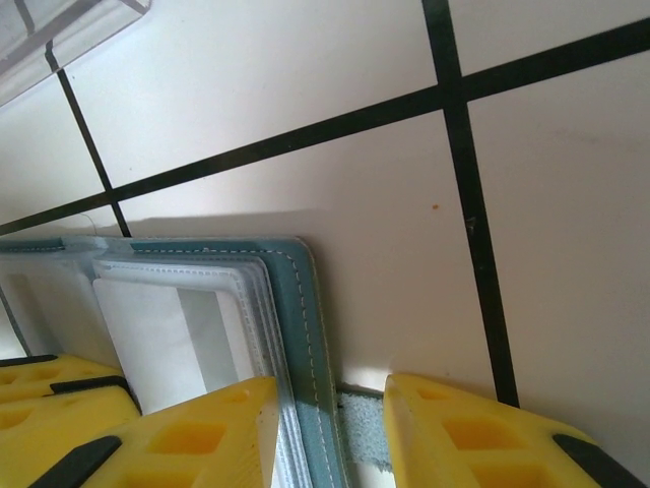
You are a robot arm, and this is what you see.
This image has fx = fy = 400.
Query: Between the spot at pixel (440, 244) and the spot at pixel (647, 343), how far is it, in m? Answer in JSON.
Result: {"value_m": 0.036}
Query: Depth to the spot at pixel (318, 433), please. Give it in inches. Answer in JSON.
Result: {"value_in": 3.9}
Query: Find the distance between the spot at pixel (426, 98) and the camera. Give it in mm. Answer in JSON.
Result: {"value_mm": 67}
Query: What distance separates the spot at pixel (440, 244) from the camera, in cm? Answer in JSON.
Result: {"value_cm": 7.4}
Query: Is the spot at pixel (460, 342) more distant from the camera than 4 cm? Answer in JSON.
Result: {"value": true}
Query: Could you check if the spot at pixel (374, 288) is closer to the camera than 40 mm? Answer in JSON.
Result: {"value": false}
